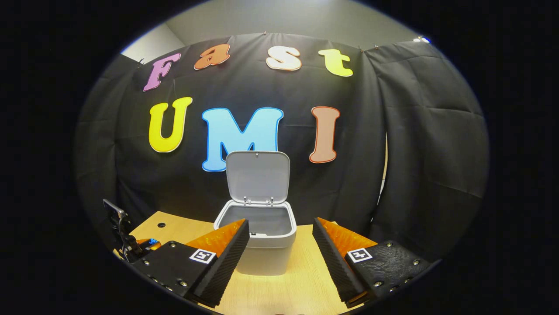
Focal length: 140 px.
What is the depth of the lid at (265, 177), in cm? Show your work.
Real size ≈ 18.6 cm
Edge pixels: (227, 177), (288, 177)
Apparent size = 288 - 227 = 61 px
Depth = focal length · real size / apparent size = 140 · 18.6 / 61 = 42.7 cm
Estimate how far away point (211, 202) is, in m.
0.59
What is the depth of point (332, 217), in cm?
70.3
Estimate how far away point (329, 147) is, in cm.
61.0
